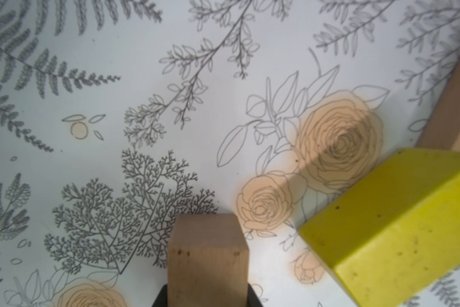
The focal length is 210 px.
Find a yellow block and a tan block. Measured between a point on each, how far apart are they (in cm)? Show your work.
Yellow block: pixel (412, 219), depth ≈ 7.2 cm
Tan block: pixel (207, 248), depth ≈ 7.1 cm
Gap across the image ≈ 7.2 cm
Depth gap = 7.2 - 7.1 = 0.1 cm
Distance = √(gap across the image² + depth gap²) = √(7.2² + 0.1²) = 7.2 cm
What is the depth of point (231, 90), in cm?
9.0
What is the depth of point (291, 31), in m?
0.085
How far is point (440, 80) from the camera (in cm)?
8.9
